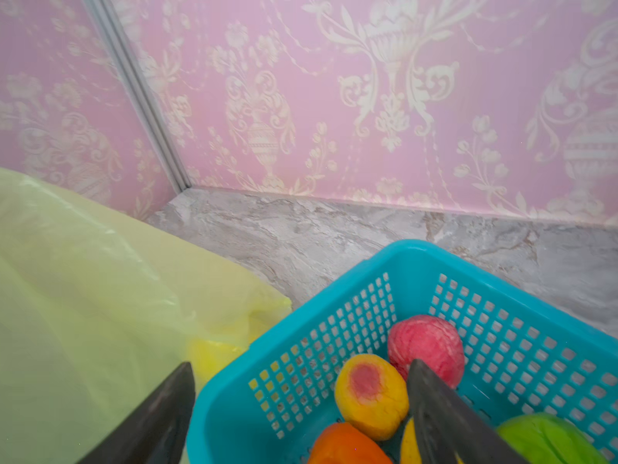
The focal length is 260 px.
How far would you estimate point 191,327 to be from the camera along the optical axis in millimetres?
217

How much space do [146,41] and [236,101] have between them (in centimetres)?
24.3

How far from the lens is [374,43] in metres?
0.395

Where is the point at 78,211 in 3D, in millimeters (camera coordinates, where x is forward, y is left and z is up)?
(179, 165, 14)

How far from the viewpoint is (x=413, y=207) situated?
0.515m

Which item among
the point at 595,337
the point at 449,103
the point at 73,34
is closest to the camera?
the point at 595,337

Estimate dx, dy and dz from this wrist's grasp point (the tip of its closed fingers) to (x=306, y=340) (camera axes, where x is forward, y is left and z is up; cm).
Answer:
(14.3, -0.3, -4.3)

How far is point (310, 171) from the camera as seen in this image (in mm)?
578

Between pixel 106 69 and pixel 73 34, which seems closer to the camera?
pixel 73 34

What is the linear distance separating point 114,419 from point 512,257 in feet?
1.618

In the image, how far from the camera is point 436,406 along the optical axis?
7.7 centimetres

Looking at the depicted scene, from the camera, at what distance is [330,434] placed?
0.206 m

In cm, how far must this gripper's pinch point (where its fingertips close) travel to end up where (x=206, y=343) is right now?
16.0

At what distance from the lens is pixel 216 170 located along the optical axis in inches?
27.71

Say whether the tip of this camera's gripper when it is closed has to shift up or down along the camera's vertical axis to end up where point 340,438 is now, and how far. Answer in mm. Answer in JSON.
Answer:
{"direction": "down", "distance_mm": 95}

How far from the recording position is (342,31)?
403 mm

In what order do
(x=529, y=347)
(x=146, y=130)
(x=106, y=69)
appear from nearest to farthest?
1. (x=529, y=347)
2. (x=106, y=69)
3. (x=146, y=130)

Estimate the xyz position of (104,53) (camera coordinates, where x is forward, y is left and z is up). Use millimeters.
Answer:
(562, 464, 379)

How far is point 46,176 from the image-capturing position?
1.652 feet

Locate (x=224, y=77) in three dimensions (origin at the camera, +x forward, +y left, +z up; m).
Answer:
(0.529, 0.177, 0.302)

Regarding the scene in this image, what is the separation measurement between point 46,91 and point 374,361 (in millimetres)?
726

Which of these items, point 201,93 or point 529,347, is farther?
point 201,93

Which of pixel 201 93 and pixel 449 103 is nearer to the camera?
pixel 449 103

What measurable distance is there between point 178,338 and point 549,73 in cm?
51.5

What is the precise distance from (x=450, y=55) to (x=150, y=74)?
0.640m

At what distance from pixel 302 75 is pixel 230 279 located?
1.244 feet

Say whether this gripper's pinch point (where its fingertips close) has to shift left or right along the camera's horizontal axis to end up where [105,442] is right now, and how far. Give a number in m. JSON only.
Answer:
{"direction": "left", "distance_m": 0.043}
